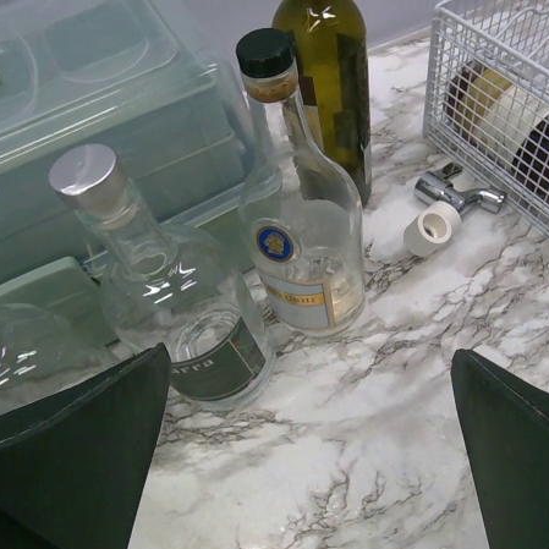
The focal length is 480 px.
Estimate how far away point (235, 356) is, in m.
0.340
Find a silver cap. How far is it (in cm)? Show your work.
Position in the image: (87, 176)
Opposite edges: (72, 149), (108, 217)
Apparent size = √((108 - 72)² + (217 - 149)²) = 77 px
Actual size ≈ 3.6 cm
Depth = focal length × actual size / apparent size = 480 × 3.6 / 77 = 22.4 cm
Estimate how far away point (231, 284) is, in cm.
32.1
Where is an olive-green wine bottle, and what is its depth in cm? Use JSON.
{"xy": [325, 29], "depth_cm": 34.3}
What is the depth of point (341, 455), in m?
0.382
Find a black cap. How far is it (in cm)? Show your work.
Position in the image: (263, 51)
Opposite edges: (238, 57), (291, 49)
Apparent size = √((291 - 238)² + (57 - 49)²) = 54 px
Actual size ≈ 2.7 cm
Depth = focal length × actual size / apparent size = 480 × 2.7 / 54 = 24.0 cm
